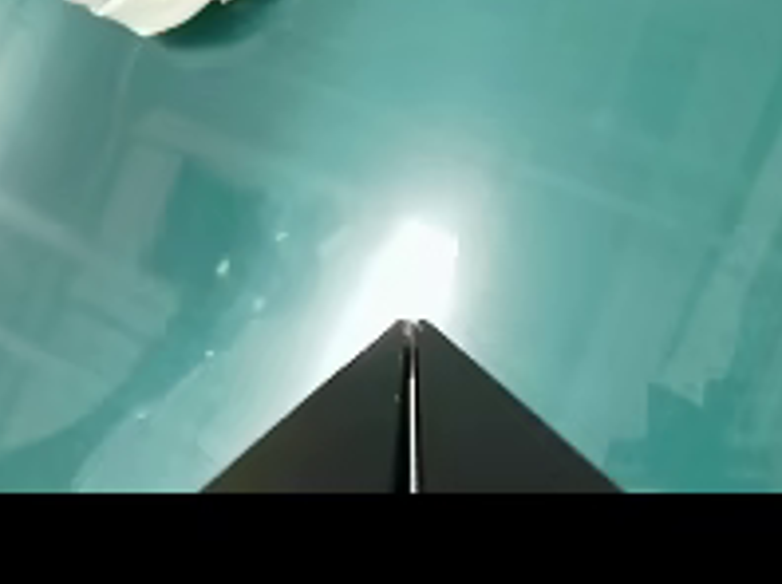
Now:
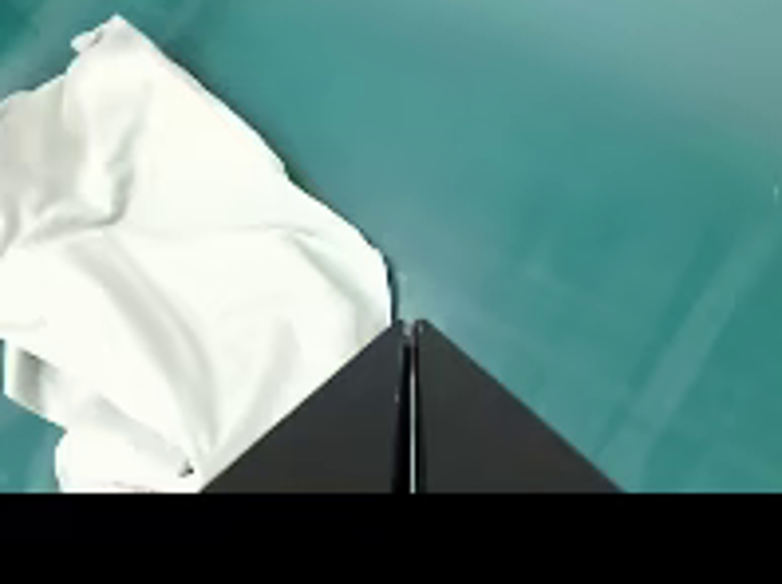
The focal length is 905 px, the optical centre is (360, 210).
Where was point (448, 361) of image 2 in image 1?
on the gripper
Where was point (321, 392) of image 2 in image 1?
on the gripper
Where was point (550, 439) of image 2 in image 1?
on the gripper
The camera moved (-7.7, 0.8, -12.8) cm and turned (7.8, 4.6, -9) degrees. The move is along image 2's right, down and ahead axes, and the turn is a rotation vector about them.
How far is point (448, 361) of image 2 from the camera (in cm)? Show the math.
Same point in image 1: it moves with the camera, so can't triangulate
Depth ~ 14.6 cm
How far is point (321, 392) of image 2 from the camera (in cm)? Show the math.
Same point in image 1: it moves with the camera, so can't triangulate
Depth ~ 13.3 cm
